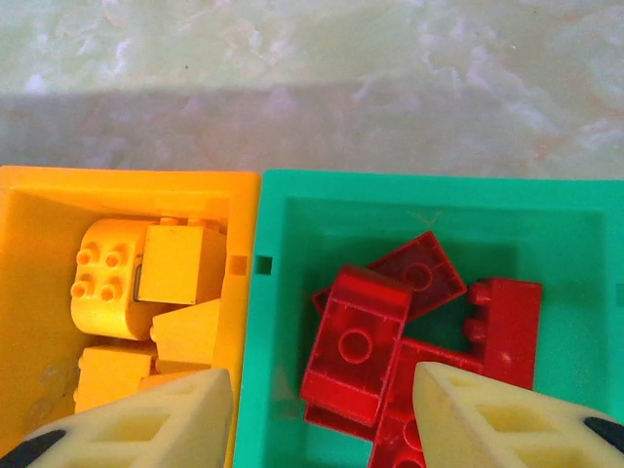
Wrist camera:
1. Which way would a fan aimed from the red lego at (363, 322) at the orange-yellow brick at (182, 270) push the air, right or left as seen by the camera?
left
2. Suppose wrapping paper unrolled sideways across the frame reached the orange-yellow brick at (182, 270) first and the red lego at (363, 322) second. Which edge, left or right, did it start at?
left
